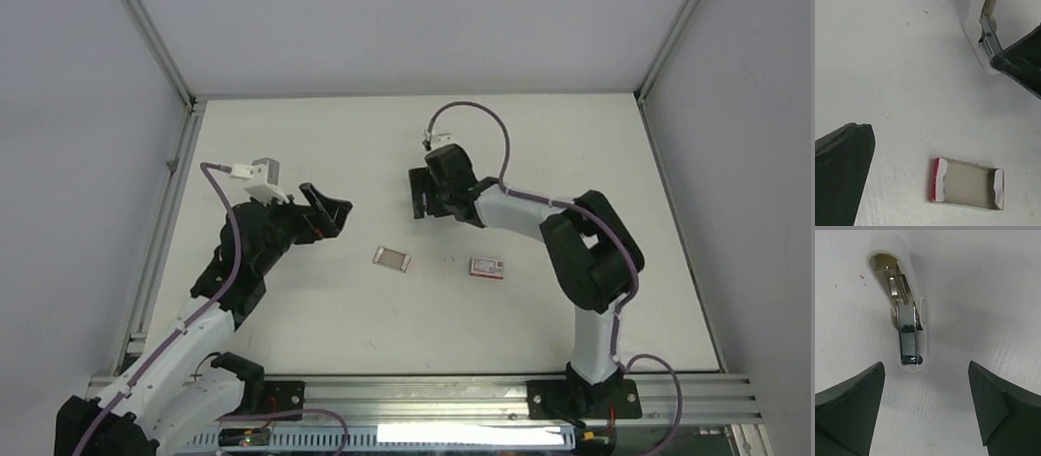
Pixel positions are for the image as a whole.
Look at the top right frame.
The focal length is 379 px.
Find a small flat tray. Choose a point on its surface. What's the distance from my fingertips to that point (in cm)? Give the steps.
Where the fingertips would meet: pixel (978, 129), depth ≈ 14.9 cm
Small flat tray: pixel (966, 183), depth ≈ 34.5 cm
Forward = object depth - fingertip depth = 34.5 - 14.9 = 19.6 cm
Right of the fingertips ≈ -1.1 cm
Down from the fingertips ≈ 7.3 cm
Distance = sqrt(forward^2 + right^2 + down^2) = sqrt(19.6^2 + (-1.1)^2 + 7.3^2) = 20.9 cm
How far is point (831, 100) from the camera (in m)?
0.306
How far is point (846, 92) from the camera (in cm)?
31.5
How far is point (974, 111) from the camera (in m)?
0.379
